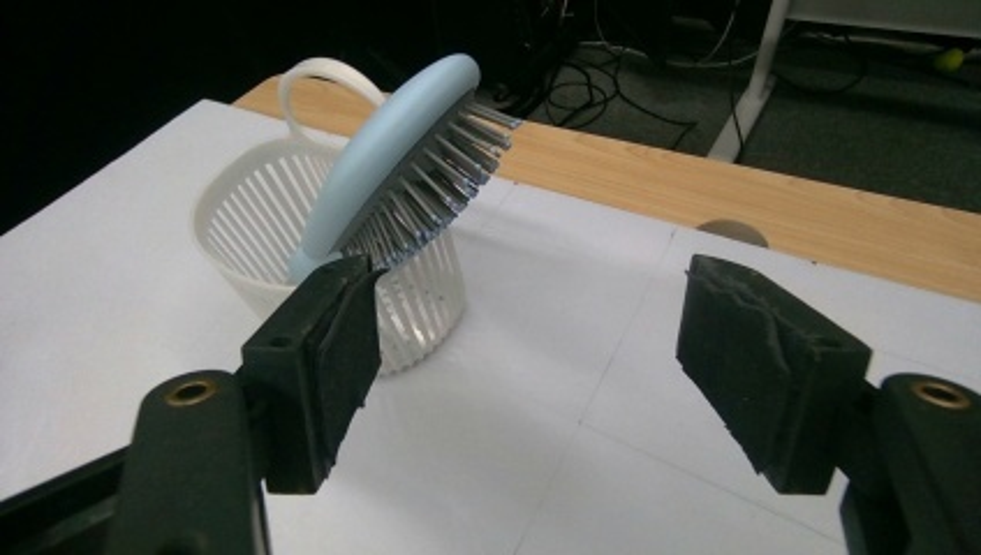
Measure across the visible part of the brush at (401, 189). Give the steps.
True size: about 3.8 cm
Opposite edges: (353, 141), (441, 229)
Apparent size = sqrt((441 - 353)^2 + (229 - 141)^2) = 124 px
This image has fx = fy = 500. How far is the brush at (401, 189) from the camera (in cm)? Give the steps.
Distance = focal length * true size / apparent size = 500 * 3.8 / 124 = 15.3 cm
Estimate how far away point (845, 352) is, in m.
0.07
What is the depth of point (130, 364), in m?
0.32
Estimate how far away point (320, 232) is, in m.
0.18
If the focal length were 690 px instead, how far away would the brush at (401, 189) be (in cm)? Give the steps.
Distance = focal length * true size / apparent size = 690 * 3.8 / 124 = 21.1 cm
